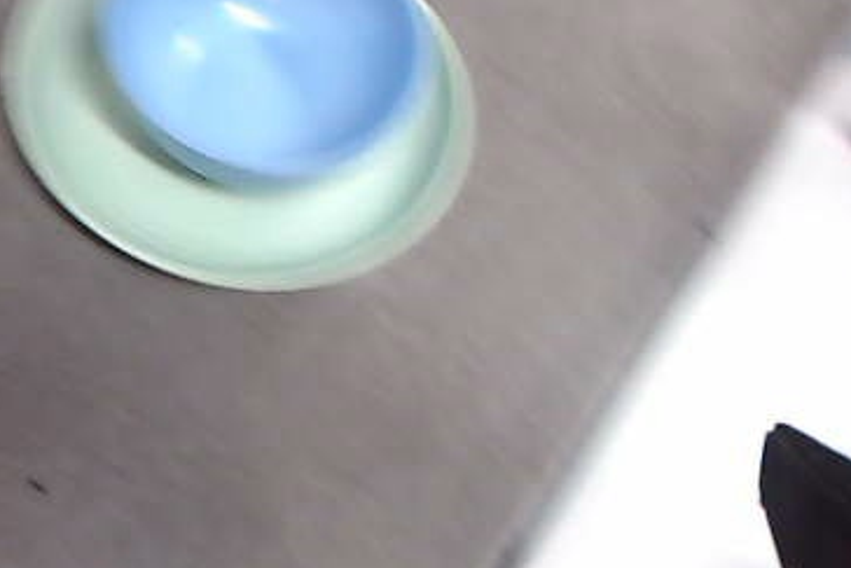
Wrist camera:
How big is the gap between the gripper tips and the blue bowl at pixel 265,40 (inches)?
15.7in
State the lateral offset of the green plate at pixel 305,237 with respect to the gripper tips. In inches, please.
Left: 1.2in
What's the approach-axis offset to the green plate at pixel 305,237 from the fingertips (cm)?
32.0cm
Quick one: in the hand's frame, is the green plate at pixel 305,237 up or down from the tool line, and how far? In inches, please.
Down: 4.1in
